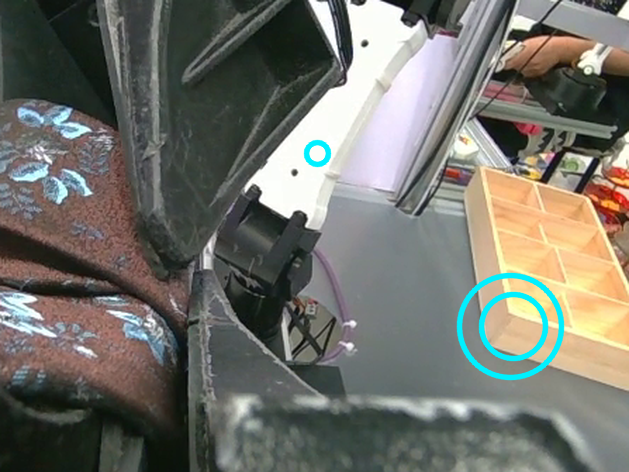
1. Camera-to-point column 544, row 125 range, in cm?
144.8 cm
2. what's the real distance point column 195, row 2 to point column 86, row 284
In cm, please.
7.1 cm
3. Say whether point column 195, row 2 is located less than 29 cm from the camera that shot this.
yep
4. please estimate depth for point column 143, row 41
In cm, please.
11.0 cm
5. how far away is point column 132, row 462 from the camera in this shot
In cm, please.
7.1 cm
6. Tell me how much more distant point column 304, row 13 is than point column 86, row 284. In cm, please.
6.0 cm
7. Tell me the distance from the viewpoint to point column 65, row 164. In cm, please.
10.2 cm
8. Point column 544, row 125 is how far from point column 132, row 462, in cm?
149.7 cm
